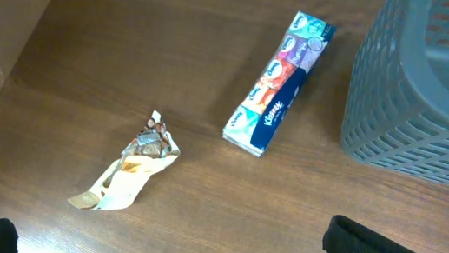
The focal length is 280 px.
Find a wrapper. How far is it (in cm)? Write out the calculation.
Pixel: (151, 152)
Edges: (92, 209), (167, 132)
Apparent size = sqrt((167 - 92)**2 + (209 - 132)**2) = 107 px
Real size ~ 16.9 cm
Distance = focal length * real size / apparent size = 280 * 16.9 / 107 = 44.2 cm
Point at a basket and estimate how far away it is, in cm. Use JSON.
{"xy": [402, 119], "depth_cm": 26.7}
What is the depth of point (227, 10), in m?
0.60
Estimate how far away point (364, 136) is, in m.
0.37
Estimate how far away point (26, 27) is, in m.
0.64
